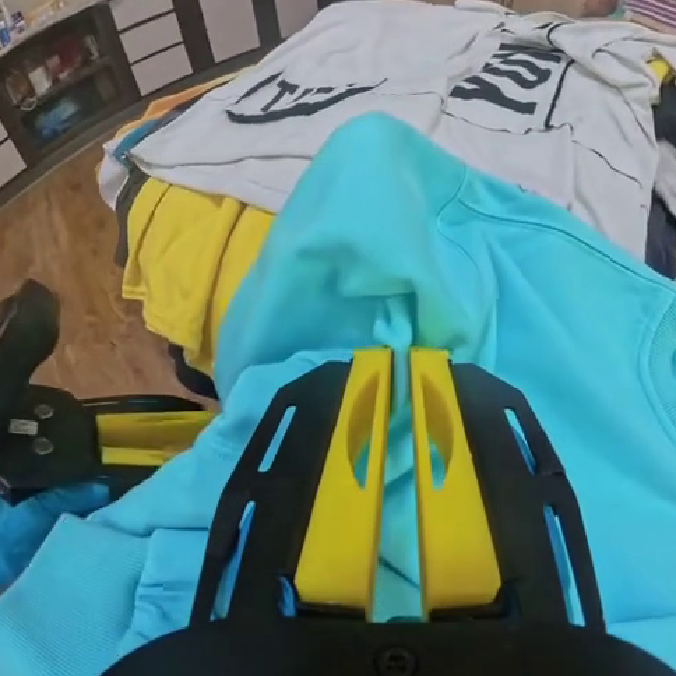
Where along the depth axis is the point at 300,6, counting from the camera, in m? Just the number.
2.26
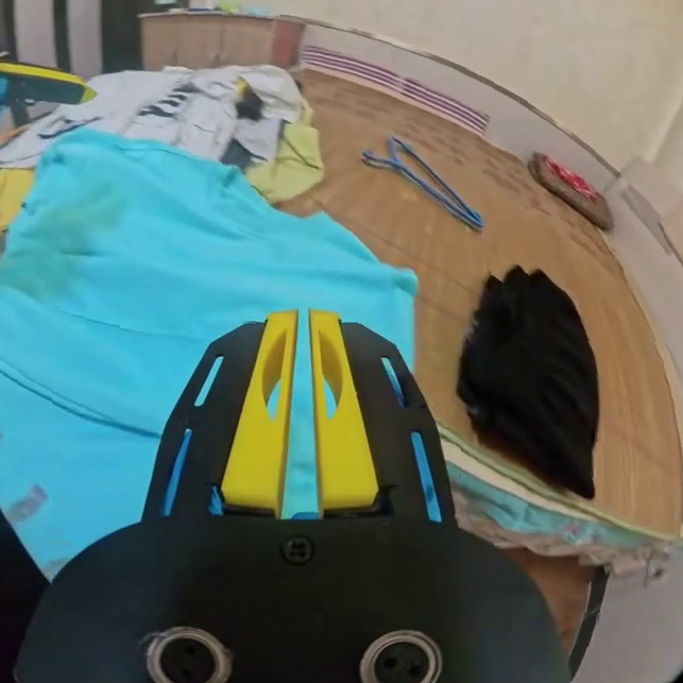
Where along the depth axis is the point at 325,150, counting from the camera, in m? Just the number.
0.69
